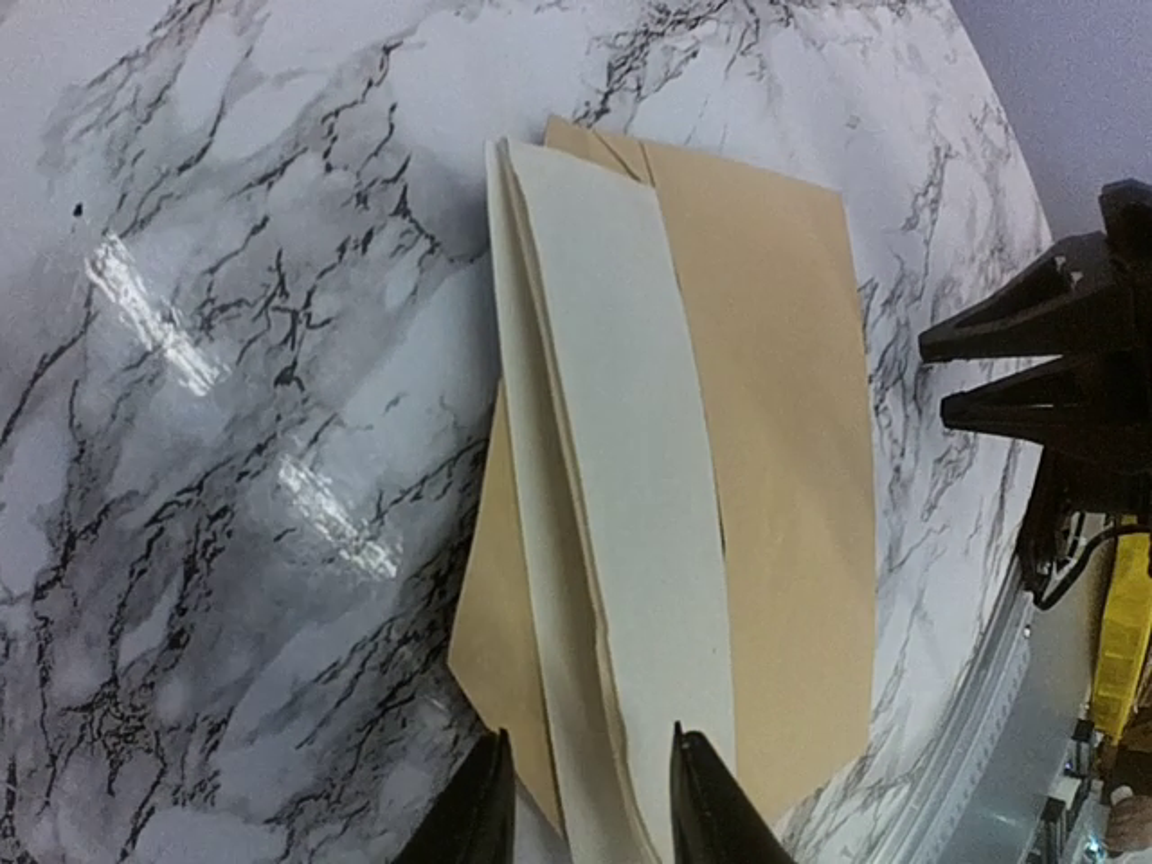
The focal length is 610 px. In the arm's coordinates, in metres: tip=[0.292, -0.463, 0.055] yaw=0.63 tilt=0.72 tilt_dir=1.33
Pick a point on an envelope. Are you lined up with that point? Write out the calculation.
Envelope: at (758, 238)
Going straight down, the gripper lands at: (497, 690)
Gap right in the picture: about 0.086 m
Gap up in the picture: about 0.114 m
Picture right, in the arm's axes = (cos(yaw), sin(yaw)) = (cos(0.63), sin(0.63)) = (0.808, 0.589)
Picture up, in the arm's axes = (-sin(yaw), cos(yaw)) = (-0.589, 0.808)
Move = gap right * picture right + gap up * picture up = 0.086 * (0.808, 0.589) + 0.114 * (-0.589, 0.808) = (0.002, 0.143) m
New position = tip + move = (0.292, -0.463) + (0.002, 0.143) = (0.294, -0.320) m
Length of the move = sqrt(0.002^2 + 0.143^2) = 0.143 m
Lined up (within 0.02 m)? 0.143 >= 0.02, so no
